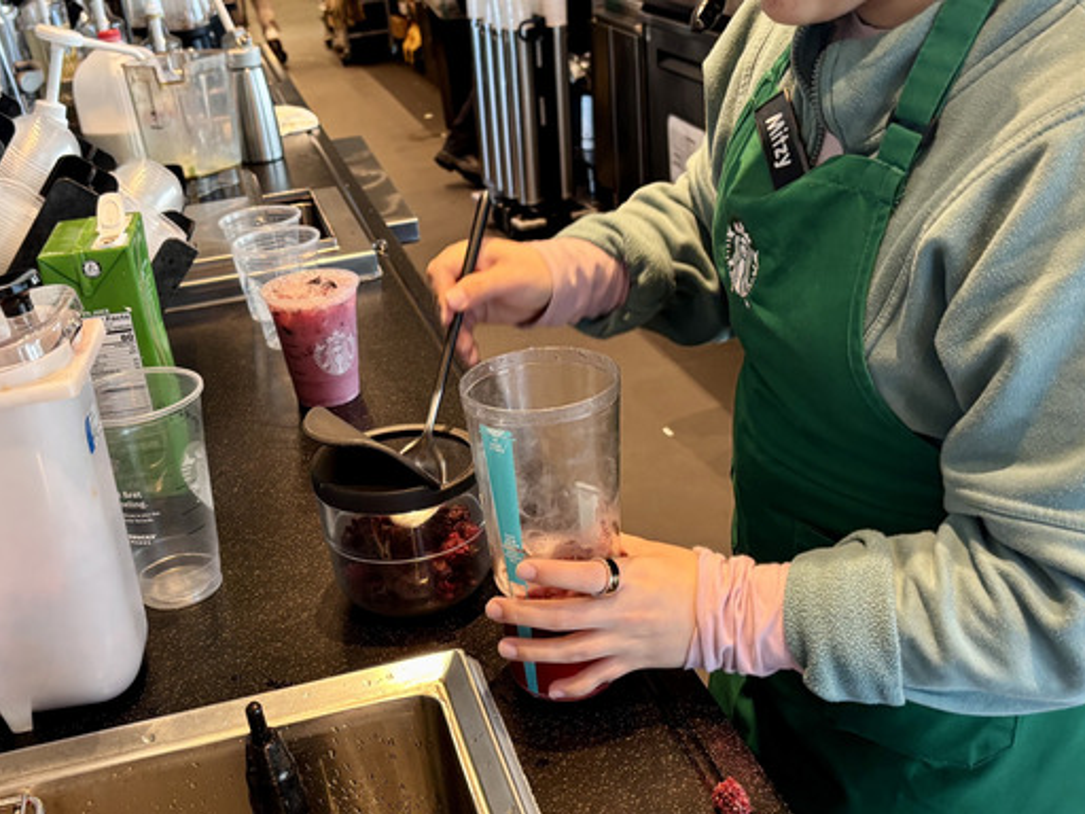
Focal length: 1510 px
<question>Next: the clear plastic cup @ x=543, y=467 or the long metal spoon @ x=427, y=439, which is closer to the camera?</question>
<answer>clear plastic cup</answer>
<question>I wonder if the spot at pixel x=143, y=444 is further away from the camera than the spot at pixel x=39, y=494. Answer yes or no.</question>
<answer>yes</answer>
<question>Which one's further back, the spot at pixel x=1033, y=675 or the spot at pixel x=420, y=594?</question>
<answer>spot at pixel x=420, y=594</answer>
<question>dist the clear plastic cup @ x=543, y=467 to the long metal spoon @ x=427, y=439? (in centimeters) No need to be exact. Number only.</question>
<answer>17</answer>
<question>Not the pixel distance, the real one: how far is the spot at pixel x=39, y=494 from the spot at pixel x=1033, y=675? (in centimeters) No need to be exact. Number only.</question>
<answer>50</answer>
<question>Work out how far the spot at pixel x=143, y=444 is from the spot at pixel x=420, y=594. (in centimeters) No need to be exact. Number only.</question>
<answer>21</answer>
